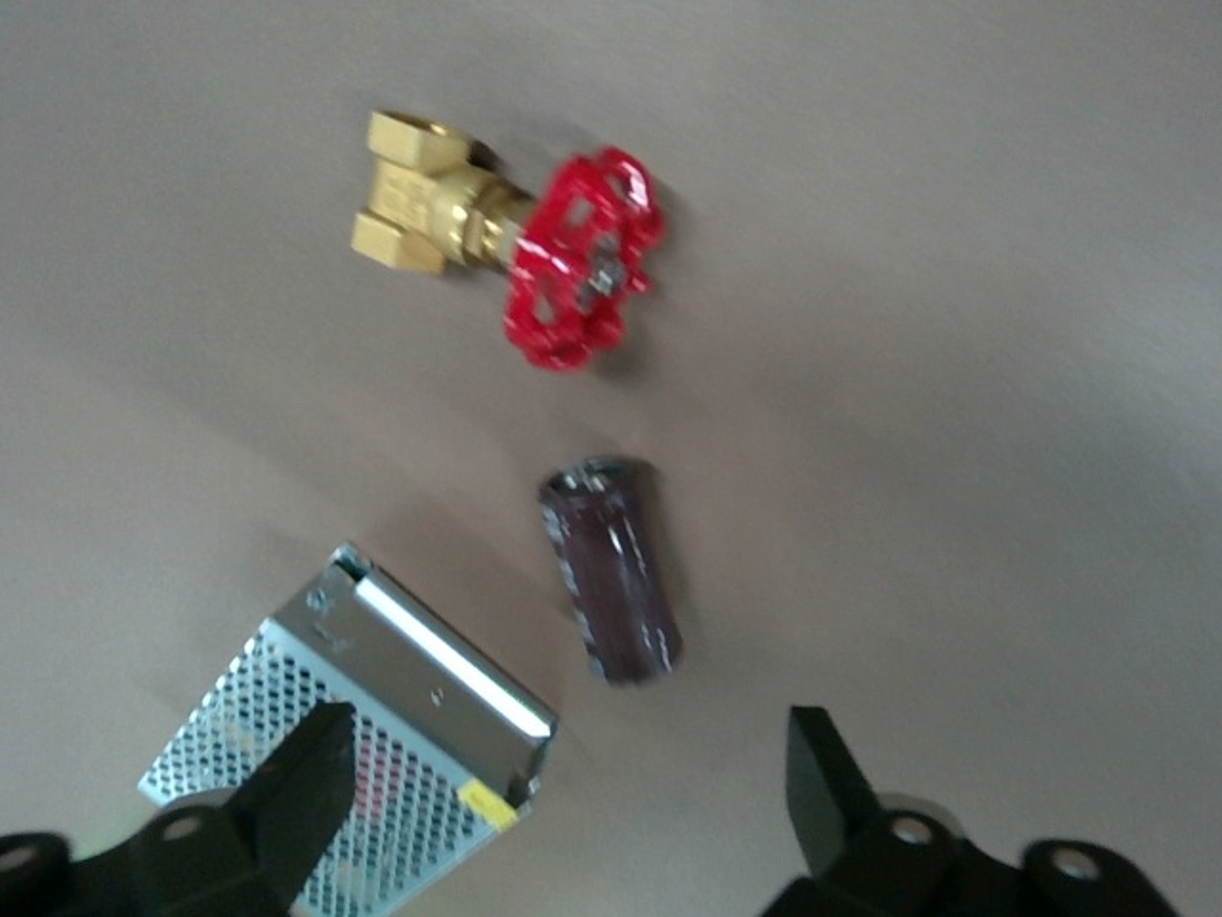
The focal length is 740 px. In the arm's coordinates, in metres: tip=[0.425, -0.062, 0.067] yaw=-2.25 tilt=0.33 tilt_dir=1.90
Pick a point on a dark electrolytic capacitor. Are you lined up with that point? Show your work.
Dark electrolytic capacitor: pixel (592, 501)
Going straight down, the gripper lands at: (612, 623)
Gap right in the image ≈ -0.005 m
Gap up in the image ≈ 0.037 m
Image right, in the arm's axes = (cos(yaw), sin(yaw)) = (cos(-2.25), sin(-2.25)) = (-0.628, -0.778)
Image up, in the arm's axes = (-sin(yaw), cos(yaw)) = (0.778, -0.628)
Move = gap right × image right + gap up × image up = -0.005 × (-0.628, -0.778) + 0.037 × (0.778, -0.628) = (0.032, -0.019) m
New position = tip + move = (0.425, -0.062) + (0.032, -0.019) = (0.457, -0.081) m
Distance to move = √(0.032² + (-0.019)²) = 0.037 m
Lined up (within 0.02 m)? 0.037 ≥ 0.02, so no
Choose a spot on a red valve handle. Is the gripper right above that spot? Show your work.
Red valve handle: pixel (587, 237)
Going straight down, the gripper lands at: (612, 623)
Gap right in the image ≈ 0.000 m
Gap up in the image ≈ 0.107 m
Image right, in the arm's axes = (cos(yaw), sin(yaw)) = (cos(-2.25), sin(-2.25)) = (-0.628, -0.778)
Image up, in the arm's axes = (-sin(yaw), cos(yaw)) = (0.778, -0.628)
Move = gap right × image right + gap up × image up = 0.000 × (-0.628, -0.778) + 0.107 × (0.778, -0.628) = (0.083, -0.067) m
New position = tip + move = (0.425, -0.062) + (0.083, -0.067) = (0.508, -0.129) m
Distance to move = √(0.083² + (-0.067)²) = 0.107 m
Lined up (within 0.02 m)? 0.107 ≥ 0.02, so no
